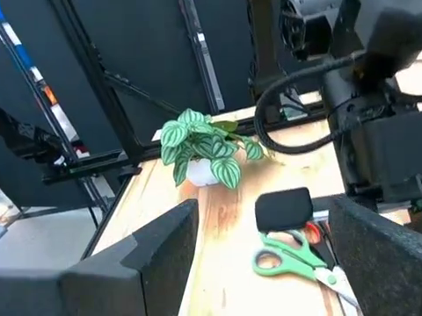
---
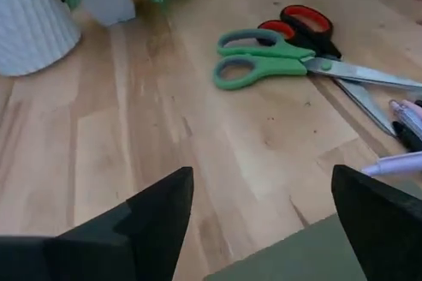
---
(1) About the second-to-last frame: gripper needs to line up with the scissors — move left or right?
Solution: right
